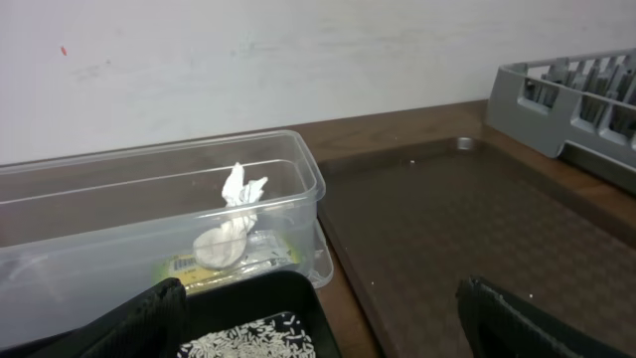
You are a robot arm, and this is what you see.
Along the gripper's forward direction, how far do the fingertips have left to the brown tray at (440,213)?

I'd say 248 millimeters.

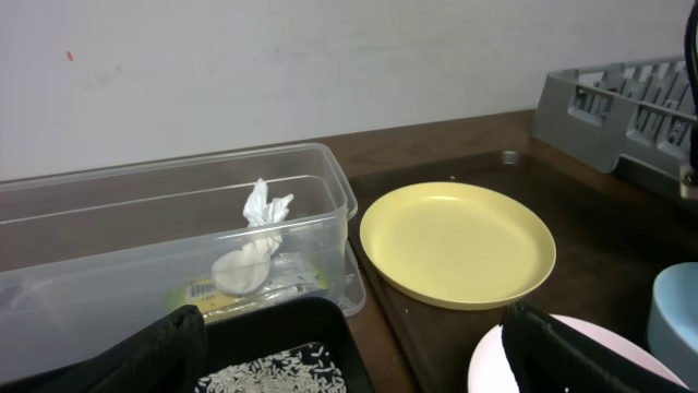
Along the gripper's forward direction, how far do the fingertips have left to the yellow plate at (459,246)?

I'd say 229 millimeters.

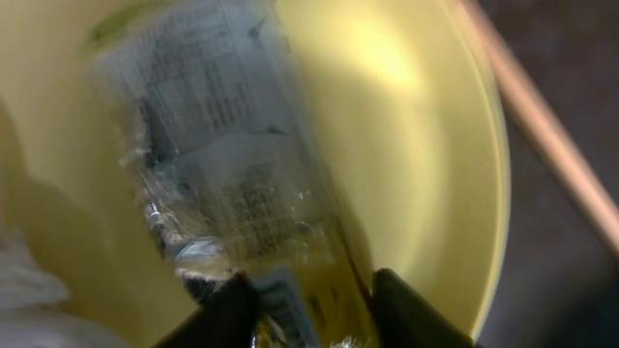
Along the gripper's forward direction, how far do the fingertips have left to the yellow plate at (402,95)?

I'd say 24 millimeters.

